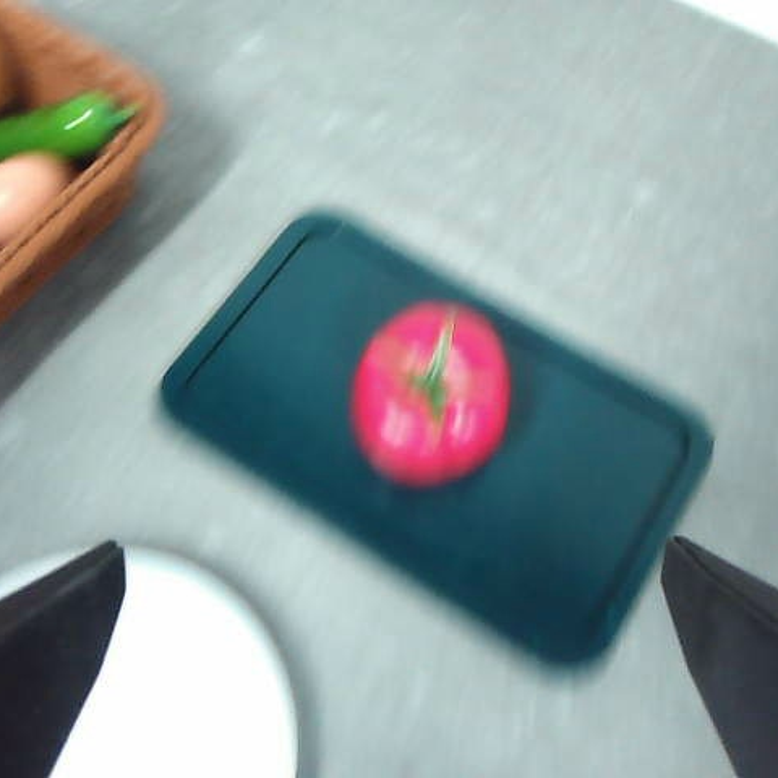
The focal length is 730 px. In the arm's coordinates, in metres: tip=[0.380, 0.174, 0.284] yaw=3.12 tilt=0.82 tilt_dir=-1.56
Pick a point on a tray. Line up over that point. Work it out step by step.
Tray: at (545, 542)
Spot straight below the gripper: (407, 677)
Error right in the picture: about 0.070 m
Error up in the picture: about 0.063 m
Picture right, in the arm's axes = (cos(yaw), sin(yaw)) = (cos(3.12), sin(3.12)) = (-1.000, 0.022)
Picture up, in the arm's axes = (-sin(yaw), cos(yaw)) = (-0.022, -1.000)
Move = error right * picture right + error up * picture up = 0.070 * (-1.000, 0.022) + 0.063 * (-0.022, -1.000) = (-0.071, -0.061) m
Target = tip + move = (0.380, 0.174) + (-0.071, -0.061) = (0.309, 0.113) m
Length of the move = sqrt((-0.071)^2 + (-0.061)^2) = 0.094 m
Lined up before moving (within 0.02 m)? 0.094 >= 0.02, so no
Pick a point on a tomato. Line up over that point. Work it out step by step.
Tomato: at (433, 376)
Spot straight below the gripper: (407, 677)
Error right in the picture: about 0.012 m
Error up in the picture: about 0.120 m
Picture right, in the arm's axes = (cos(yaw), sin(yaw)) = (cos(3.12), sin(3.12)) = (-1.000, 0.022)
Picture up, in the arm's axes = (-sin(yaw), cos(yaw)) = (-0.022, -1.000)
Move = error right * picture right + error up * picture up = 0.012 * (-1.000, 0.022) + 0.120 * (-0.022, -1.000) = (-0.015, -0.120) m
Target = tip + move = (0.380, 0.174) + (-0.015, -0.120) = (0.365, 0.054) m
Length of the move = sqrt((-0.015)^2 + (-0.120)^2) = 0.121 m
Lined up before moving (within 0.02 m)? 0.121 >= 0.02, so no
